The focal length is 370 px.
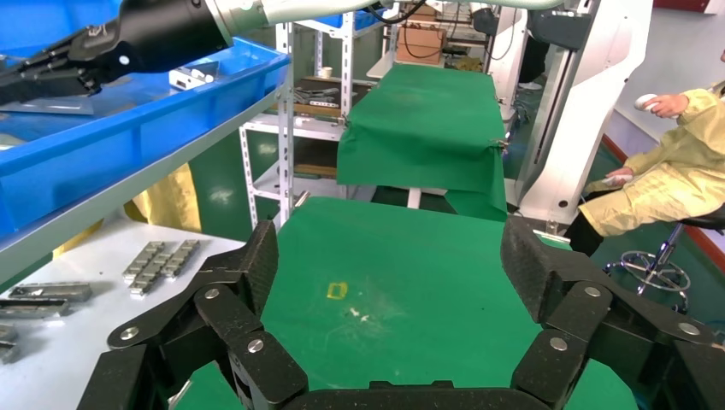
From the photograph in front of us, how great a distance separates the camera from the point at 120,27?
320mm

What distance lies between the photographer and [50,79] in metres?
0.322

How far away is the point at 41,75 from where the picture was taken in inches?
12.68

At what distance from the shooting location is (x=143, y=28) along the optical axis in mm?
322
